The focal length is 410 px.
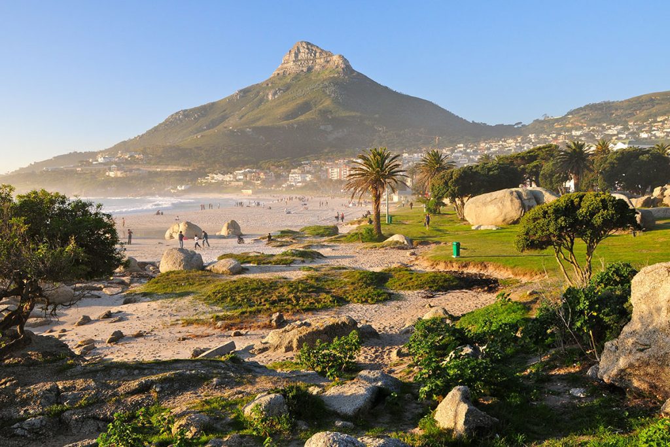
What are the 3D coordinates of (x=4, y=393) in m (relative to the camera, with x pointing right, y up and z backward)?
(-7.89, -4.04, -9.71)

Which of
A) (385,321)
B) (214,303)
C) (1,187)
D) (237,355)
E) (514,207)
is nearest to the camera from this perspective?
(1,187)

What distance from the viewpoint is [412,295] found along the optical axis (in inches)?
949

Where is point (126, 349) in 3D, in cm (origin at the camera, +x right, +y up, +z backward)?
(-889, -539, -1736)

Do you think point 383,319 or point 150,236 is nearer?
point 383,319

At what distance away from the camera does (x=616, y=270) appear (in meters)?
13.3

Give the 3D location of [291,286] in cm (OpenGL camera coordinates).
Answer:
(-283, -413, -2648)

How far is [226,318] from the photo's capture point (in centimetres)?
2133

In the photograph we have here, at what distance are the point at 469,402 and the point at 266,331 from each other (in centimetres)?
1284

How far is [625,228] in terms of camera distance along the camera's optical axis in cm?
1466

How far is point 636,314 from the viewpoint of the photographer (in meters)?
9.18

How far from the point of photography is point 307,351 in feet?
44.2

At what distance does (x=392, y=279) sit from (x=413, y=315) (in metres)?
7.02

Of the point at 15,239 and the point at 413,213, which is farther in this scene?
the point at 413,213

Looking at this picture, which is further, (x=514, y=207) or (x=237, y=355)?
(x=514, y=207)

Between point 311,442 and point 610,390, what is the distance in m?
7.31

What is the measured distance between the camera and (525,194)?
43.7 meters

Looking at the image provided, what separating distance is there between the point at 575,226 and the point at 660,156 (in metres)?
64.2

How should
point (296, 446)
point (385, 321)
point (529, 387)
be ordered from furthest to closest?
point (385, 321) → point (529, 387) → point (296, 446)

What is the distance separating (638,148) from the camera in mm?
68562

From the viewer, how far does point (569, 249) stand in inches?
607

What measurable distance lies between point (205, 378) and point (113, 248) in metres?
6.83

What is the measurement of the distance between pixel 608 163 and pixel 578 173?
7386 millimetres
